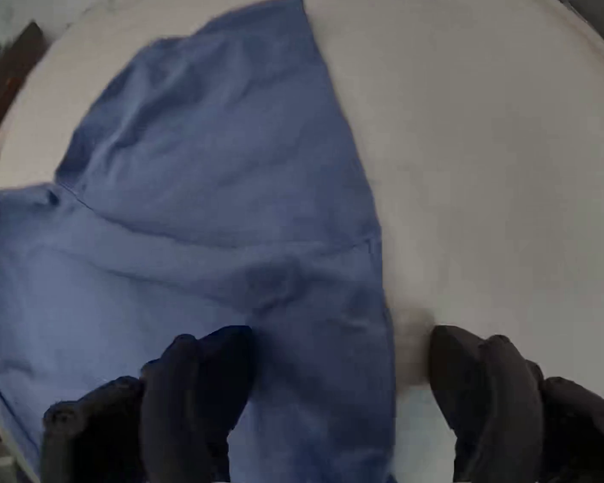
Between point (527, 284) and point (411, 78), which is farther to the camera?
point (411, 78)

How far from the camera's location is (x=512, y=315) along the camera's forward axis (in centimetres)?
8.0

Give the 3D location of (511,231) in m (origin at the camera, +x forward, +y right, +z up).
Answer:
(0.085, 0.098, 0.004)

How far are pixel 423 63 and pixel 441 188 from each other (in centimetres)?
8.2

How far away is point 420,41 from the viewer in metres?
0.107

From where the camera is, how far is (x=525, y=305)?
0.079 meters

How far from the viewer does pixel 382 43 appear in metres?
0.111

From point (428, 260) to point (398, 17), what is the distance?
170 millimetres

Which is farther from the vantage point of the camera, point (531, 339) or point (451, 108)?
point (451, 108)

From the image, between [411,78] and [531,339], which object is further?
[411,78]

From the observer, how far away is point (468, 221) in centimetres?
9.0

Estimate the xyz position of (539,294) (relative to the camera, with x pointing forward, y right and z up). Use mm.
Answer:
(78, 114, -29)

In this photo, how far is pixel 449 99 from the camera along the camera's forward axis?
0.324 ft

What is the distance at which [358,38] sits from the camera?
0.376 feet

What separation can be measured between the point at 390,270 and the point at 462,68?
0.131 meters

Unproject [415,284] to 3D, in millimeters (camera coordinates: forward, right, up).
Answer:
(92, 46, -18)

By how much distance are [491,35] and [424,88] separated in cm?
10.6

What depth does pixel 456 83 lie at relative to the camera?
0.099 m

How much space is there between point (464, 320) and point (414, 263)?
35mm

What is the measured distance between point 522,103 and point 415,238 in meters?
0.120

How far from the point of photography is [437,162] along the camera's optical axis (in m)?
0.096
